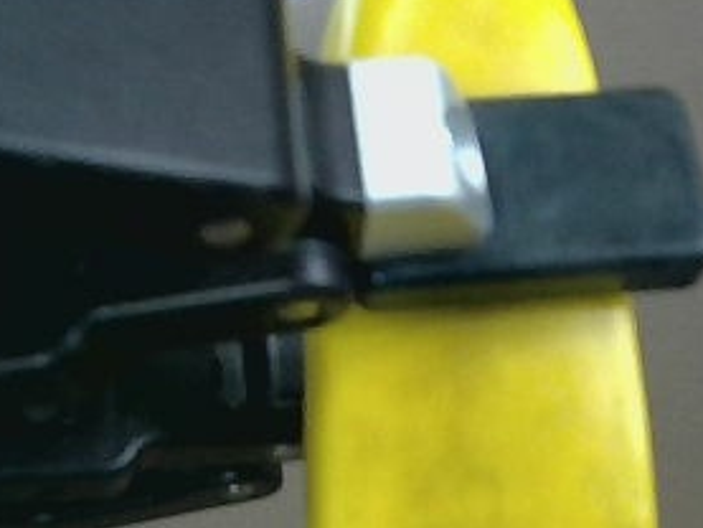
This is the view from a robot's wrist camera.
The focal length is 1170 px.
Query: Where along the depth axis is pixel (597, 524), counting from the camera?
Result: I'd estimate 11.0 centimeters.
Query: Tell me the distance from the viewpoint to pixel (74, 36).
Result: It's about 9.0 centimeters away.
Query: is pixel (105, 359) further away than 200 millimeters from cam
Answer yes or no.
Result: No
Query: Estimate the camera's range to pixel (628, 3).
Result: Depth: 40.2 centimeters.
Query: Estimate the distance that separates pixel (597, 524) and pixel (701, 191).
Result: Roughly 3.4 centimeters in a straight line.
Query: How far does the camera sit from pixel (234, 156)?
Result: That's 9.3 centimeters.
